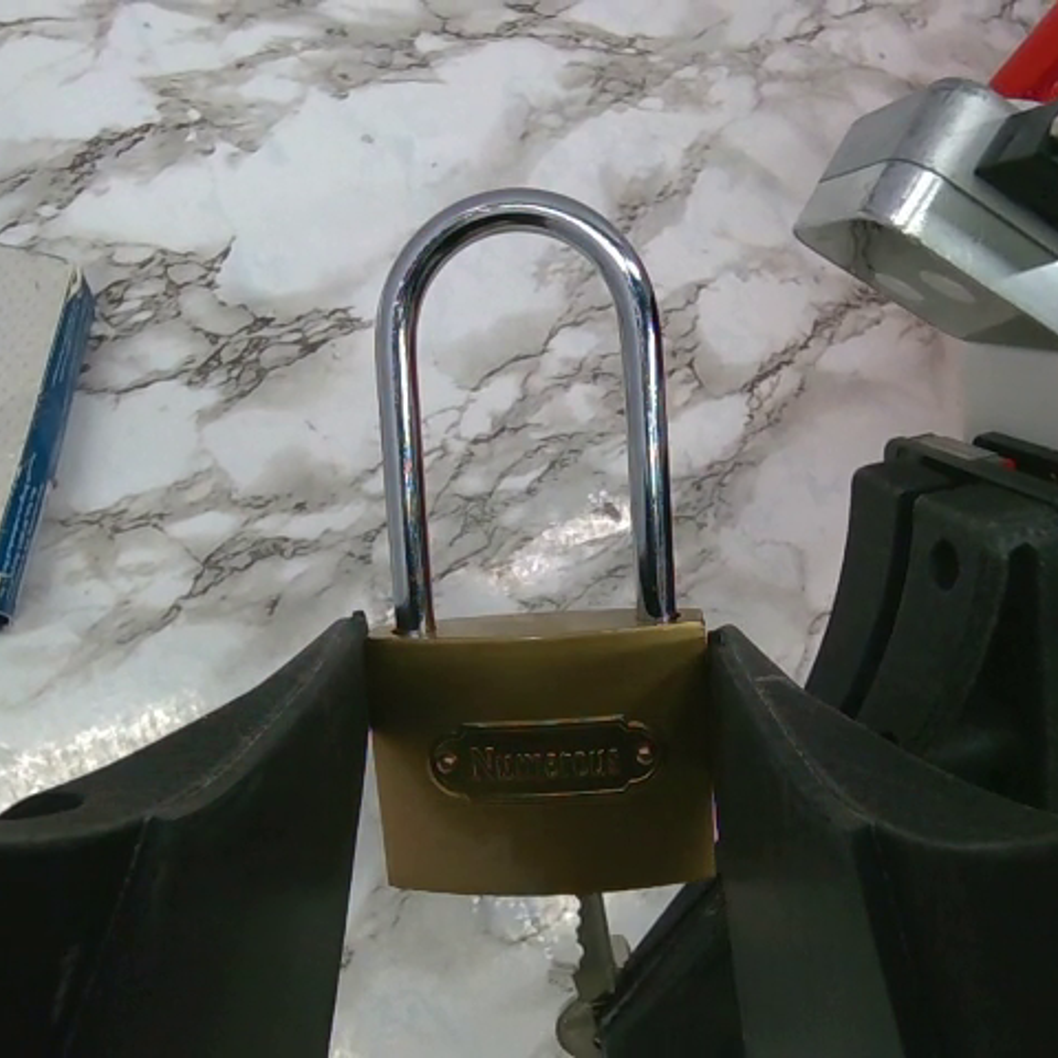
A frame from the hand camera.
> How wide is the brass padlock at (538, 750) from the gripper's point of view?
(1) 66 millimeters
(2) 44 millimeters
2
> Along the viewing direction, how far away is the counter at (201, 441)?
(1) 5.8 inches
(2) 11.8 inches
2
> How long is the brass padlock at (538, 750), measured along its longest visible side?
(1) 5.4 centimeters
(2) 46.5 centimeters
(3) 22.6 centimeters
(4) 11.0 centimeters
4
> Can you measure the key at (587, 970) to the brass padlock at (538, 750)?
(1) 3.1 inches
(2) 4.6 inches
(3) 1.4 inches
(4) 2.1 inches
4
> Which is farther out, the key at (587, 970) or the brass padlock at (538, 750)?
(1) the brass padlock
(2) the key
2
